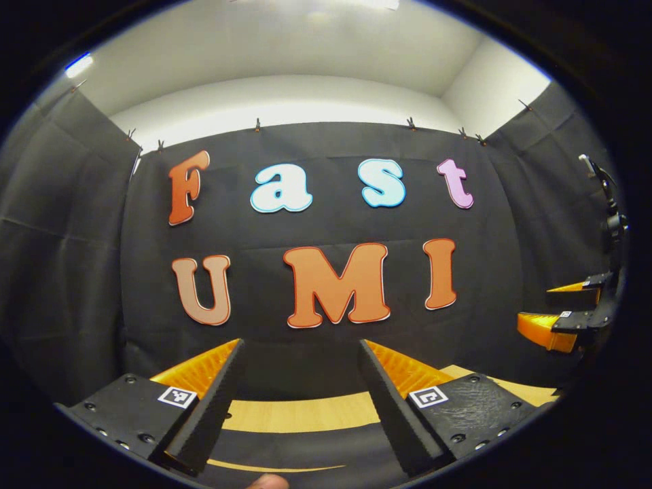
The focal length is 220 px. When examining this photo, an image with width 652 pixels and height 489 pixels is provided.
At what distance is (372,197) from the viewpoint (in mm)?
712

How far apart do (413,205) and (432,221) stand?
9.3 centimetres

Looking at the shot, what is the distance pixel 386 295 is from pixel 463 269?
0.999 ft

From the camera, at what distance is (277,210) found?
0.706 metres

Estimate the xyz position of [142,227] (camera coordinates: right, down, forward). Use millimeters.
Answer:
(-777, -91, 682)

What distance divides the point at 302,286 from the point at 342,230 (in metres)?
0.240

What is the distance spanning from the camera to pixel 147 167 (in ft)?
2.415

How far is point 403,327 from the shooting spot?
0.648 meters

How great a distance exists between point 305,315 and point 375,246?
0.335m

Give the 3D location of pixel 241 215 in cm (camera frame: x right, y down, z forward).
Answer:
(-28.9, -11.5, 70.0)

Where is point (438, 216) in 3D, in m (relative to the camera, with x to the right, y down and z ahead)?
(0.400, -0.110, 0.693)

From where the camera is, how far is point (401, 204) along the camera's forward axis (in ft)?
2.327

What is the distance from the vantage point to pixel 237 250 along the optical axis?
26.85 inches

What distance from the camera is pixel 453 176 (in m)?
0.717

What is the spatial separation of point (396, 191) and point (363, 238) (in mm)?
228

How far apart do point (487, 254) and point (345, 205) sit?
0.586 meters

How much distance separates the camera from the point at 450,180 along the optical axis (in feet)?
2.347

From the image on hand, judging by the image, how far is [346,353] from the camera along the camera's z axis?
65.1cm
